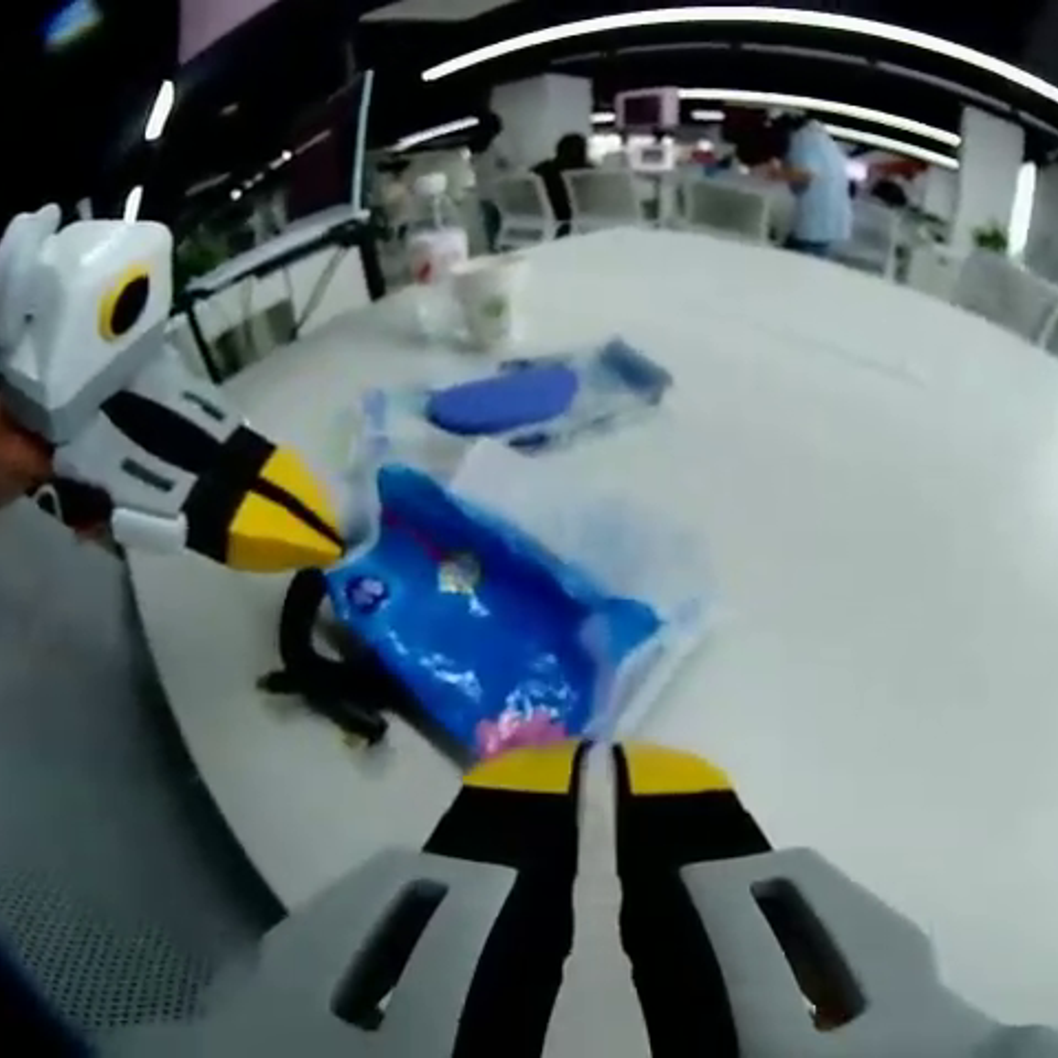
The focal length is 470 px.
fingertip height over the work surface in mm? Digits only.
33
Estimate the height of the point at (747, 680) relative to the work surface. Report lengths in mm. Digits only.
0
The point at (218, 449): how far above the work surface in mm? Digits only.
93
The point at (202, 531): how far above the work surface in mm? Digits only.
81
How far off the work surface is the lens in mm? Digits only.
163
